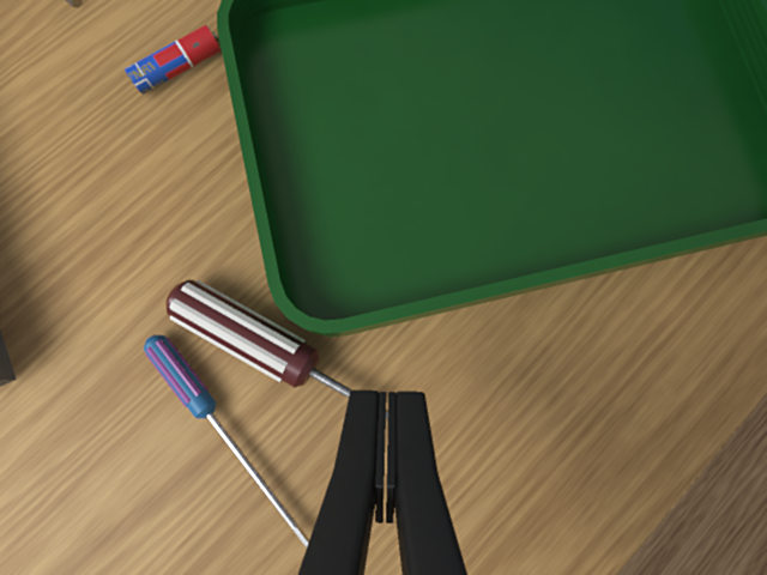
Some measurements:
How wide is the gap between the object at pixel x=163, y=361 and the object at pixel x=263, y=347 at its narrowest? 1 cm
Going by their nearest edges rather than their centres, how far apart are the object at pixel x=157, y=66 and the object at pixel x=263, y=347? 11 cm
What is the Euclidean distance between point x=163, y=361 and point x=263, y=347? 5 cm
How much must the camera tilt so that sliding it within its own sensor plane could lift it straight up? 80 degrees
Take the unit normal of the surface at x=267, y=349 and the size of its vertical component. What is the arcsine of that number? 82 degrees
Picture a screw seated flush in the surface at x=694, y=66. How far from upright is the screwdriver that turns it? 0 degrees
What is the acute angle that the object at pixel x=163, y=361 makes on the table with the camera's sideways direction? 50 degrees
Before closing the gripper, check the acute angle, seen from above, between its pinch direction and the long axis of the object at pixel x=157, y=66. 35 degrees
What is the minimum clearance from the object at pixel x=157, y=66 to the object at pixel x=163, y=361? 13 cm
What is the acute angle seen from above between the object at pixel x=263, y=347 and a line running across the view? 29 degrees
